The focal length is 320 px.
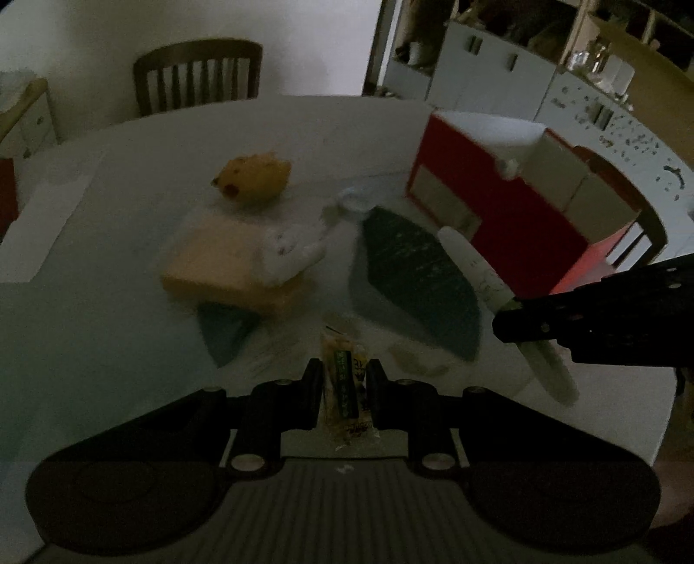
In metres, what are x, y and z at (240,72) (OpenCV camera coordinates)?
(-0.355, -0.767, 0.908)

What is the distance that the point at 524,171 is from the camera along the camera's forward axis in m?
0.465

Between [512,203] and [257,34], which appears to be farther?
[257,34]

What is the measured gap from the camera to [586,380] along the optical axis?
253 millimetres

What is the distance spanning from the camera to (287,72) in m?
1.044

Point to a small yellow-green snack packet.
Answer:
[344, 382]

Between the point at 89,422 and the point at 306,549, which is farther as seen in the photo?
the point at 89,422

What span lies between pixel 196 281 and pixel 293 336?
0.082 meters

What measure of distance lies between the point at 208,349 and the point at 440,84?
106.65 inches

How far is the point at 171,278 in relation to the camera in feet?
0.722

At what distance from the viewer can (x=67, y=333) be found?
7.68 inches

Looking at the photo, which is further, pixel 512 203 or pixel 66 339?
pixel 512 203

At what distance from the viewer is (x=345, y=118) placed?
1.603 ft

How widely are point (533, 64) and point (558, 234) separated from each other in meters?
2.110

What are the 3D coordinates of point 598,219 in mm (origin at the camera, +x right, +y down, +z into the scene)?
(385, -112, 374)

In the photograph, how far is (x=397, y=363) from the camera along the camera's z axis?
23.6 cm

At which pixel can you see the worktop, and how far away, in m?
[108, 329], 0.207 m

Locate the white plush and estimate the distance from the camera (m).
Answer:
(290, 251), 0.214 m

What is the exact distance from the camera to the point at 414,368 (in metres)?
0.236

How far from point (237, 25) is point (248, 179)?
101.3cm

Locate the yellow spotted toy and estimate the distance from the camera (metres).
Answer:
(251, 178), 0.278 metres

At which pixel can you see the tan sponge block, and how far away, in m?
(234, 264), 0.235 m
